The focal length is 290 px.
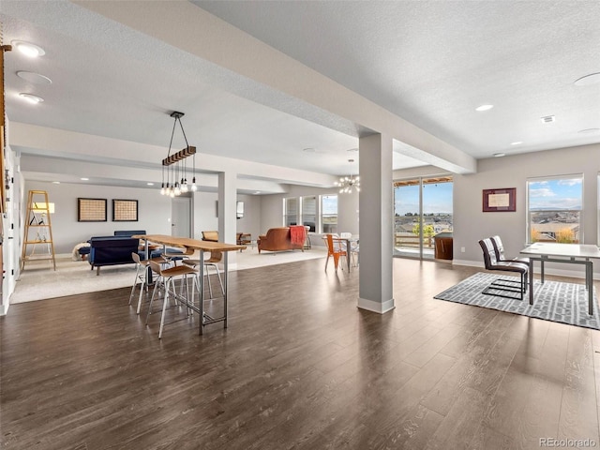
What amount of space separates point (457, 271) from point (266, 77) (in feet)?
19.1

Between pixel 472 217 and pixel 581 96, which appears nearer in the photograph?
pixel 581 96

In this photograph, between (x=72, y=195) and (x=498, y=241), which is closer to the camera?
(x=498, y=241)

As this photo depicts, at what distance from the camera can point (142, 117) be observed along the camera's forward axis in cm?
396

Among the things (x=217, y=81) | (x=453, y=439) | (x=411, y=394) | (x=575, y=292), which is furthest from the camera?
(x=575, y=292)

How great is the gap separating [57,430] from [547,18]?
4046 millimetres

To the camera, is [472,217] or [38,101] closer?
[38,101]

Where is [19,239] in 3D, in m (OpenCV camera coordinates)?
(-5.43, 0.28, 5.53)

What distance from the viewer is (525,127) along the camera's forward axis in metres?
4.33

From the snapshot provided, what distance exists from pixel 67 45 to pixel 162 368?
2694mm

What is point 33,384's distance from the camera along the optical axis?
2041 millimetres

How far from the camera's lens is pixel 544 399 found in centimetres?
185

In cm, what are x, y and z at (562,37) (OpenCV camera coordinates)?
(203, -145, 221)

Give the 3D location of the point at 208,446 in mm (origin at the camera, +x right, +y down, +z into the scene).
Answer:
(-471, 1142, 1474)

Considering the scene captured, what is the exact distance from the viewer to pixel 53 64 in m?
2.58

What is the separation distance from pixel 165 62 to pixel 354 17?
4.44ft

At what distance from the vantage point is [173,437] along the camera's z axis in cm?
154

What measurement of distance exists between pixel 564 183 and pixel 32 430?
8.23 metres

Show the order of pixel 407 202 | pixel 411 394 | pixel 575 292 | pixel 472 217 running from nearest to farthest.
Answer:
pixel 411 394 < pixel 575 292 < pixel 472 217 < pixel 407 202

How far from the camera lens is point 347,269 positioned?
21.5 ft

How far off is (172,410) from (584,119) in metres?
5.86

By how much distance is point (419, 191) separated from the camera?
26.9ft

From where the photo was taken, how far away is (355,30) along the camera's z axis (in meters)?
2.10
